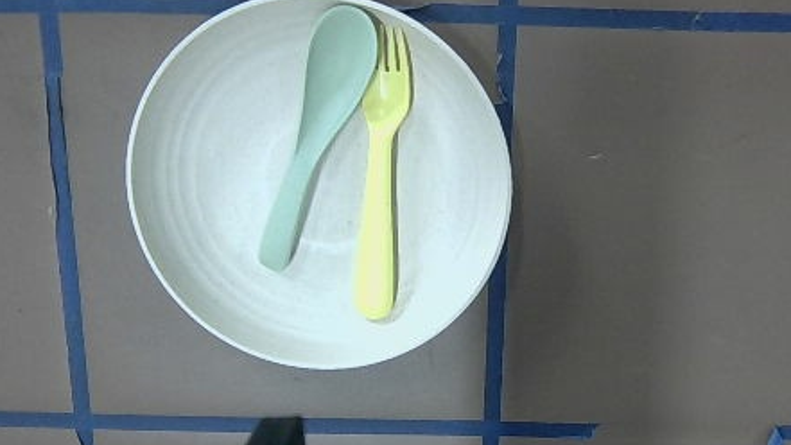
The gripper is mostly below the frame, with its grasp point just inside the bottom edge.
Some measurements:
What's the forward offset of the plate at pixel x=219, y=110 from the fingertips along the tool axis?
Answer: Estimated 29.9 cm.
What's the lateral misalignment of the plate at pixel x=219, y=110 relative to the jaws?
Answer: Probably 16.5 cm to the left.
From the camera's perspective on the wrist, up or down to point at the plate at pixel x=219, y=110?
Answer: Go up.
